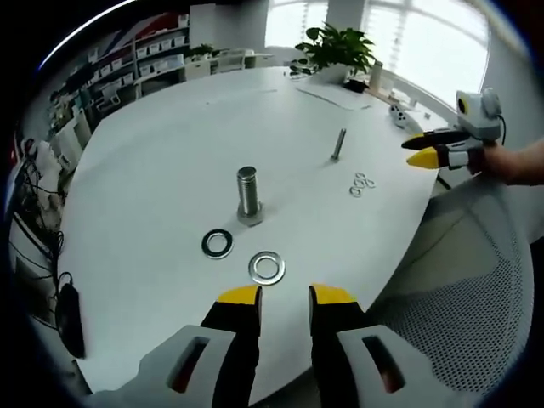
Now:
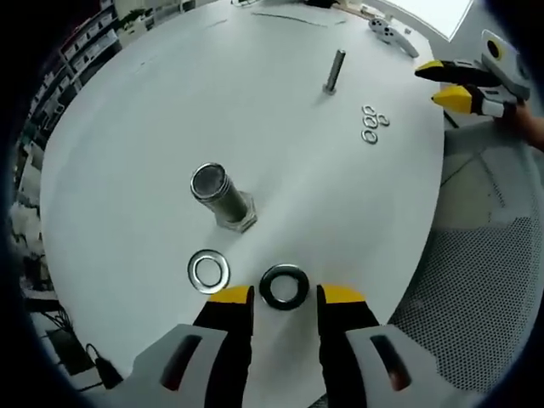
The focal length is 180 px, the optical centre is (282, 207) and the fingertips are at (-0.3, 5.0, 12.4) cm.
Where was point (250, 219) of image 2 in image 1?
[258, 219]
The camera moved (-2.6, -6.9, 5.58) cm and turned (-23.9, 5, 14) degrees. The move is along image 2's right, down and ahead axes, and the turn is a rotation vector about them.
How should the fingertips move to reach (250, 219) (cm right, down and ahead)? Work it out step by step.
Match in image 1: (258, 219)
Lens distortion: small
With the camera's turn undone = (258, 219) rotated by (23.9, -5, -14) degrees = (234, 150)
Parallax in y = 150 - 219 = -69 px
Pixels from centre = 150 - 207 = -57 px
Depth = (focal length * move down - pixels from centre * move ahead) / parallax = (180 * (-6.9) - (-57) * 5.58) / (-69) = (-1242 - (-318.06)) / (-69) = -923.94 / (-69) = 13.4 cm
Right of the camera = (x - centre x) * depth / focal length = (250 - 282) * 13.4 / 180 = -2.4 cm
Down from the camera = (y - centre y) * depth / focal length = (219 - 207) * 13.4 / 180 = 0.9 cm
Offset = (right, down, depth) - fingertips = (-2.4, 0.9, 13.4) - (-0.3, 5.0, 12.4) = (-2.1, -4.1, 1.0) cm
Is that point where the fingertips would close? no
